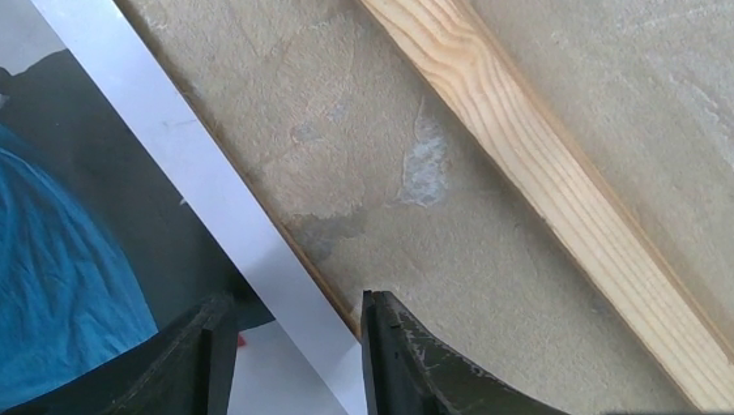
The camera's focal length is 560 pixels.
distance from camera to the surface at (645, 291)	15 cm
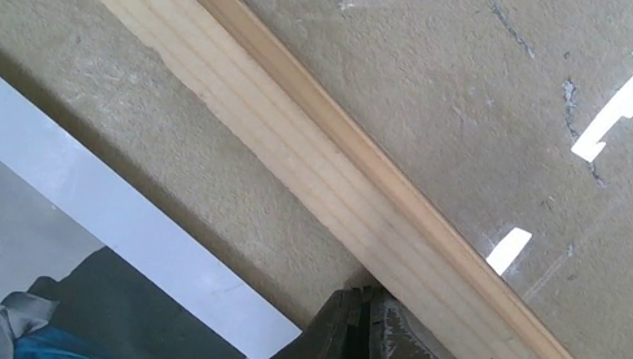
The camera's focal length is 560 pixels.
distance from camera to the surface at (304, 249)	15 cm
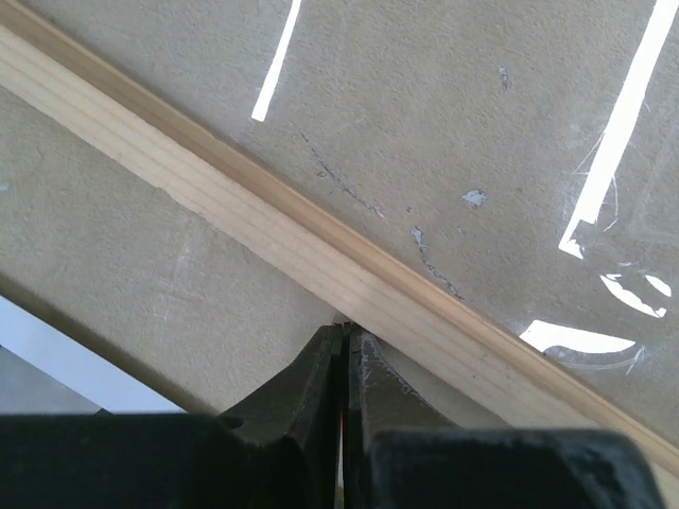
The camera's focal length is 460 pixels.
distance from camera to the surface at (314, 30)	14 cm
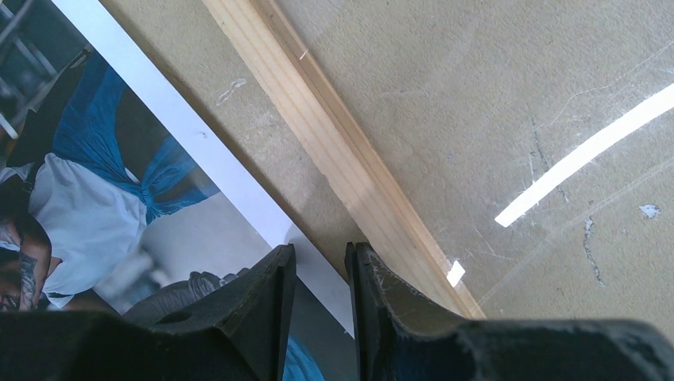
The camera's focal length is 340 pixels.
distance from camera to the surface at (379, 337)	7 cm
